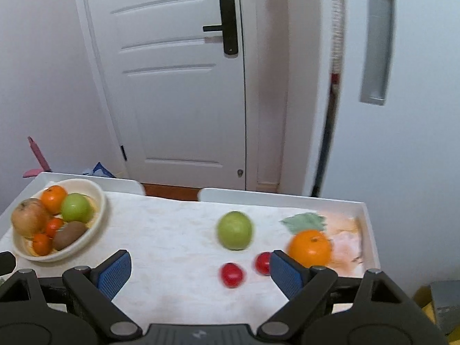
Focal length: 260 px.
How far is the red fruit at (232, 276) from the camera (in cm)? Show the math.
True size: about 3.2 cm
Opposite edges: (222, 266), (240, 284)
Apparent size = sqrt((240 - 222)^2 + (284 - 266)^2) = 25 px
Depth = focal length * true size / apparent size = 260 * 3.2 / 25 = 33.3 cm
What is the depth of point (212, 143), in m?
1.37
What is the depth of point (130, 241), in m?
0.39
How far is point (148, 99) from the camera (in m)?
1.28
